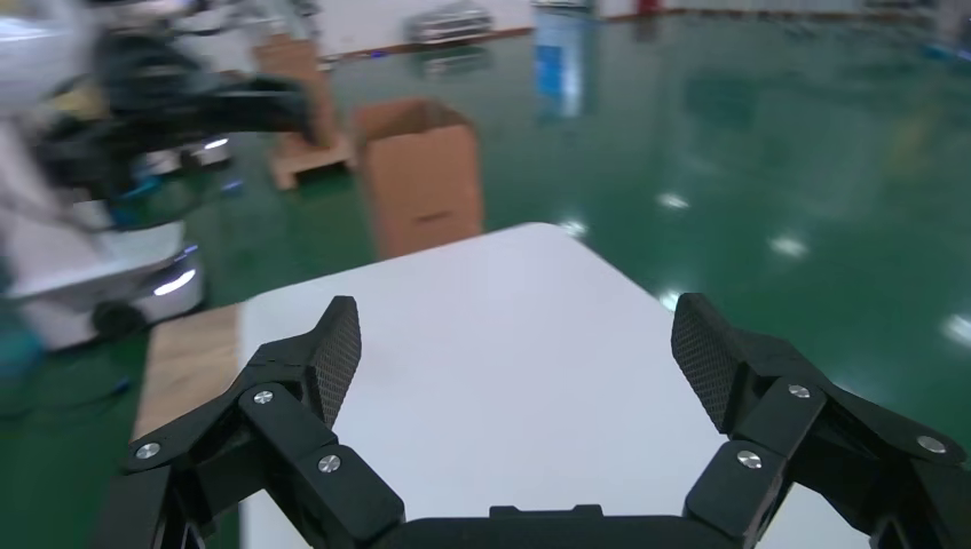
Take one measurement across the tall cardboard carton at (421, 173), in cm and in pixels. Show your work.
Real span ≈ 29.9 cm
Edges: (361, 184), (479, 164)
Span in the image = √((479 − 361)² + (184 − 164)²) = 120 px
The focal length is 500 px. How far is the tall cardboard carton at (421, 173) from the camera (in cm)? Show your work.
Depth = focal length × real span / span in the image = 500 × 29.9 / 120 = 124.6 cm
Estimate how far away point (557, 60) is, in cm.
515.4
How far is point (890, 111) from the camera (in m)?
3.104
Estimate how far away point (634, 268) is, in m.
2.116
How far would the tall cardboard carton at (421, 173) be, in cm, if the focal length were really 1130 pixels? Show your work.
Depth = focal length × real span / span in the image = 1130 × 29.9 / 120 = 281.6 cm
